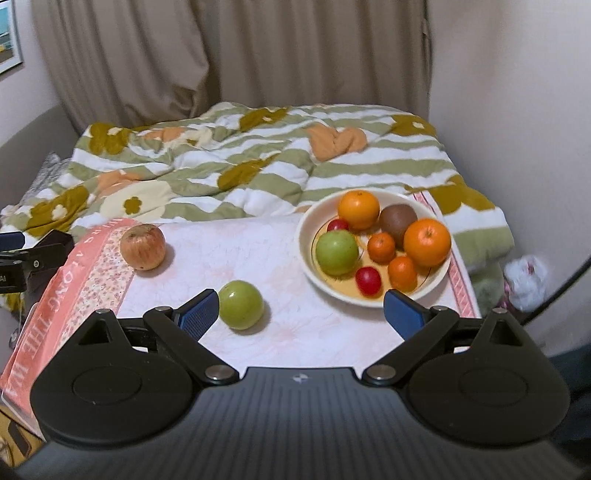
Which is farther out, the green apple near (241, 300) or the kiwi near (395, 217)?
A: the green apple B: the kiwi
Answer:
B
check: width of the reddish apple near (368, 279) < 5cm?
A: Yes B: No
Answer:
A
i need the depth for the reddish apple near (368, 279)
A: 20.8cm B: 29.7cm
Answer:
B
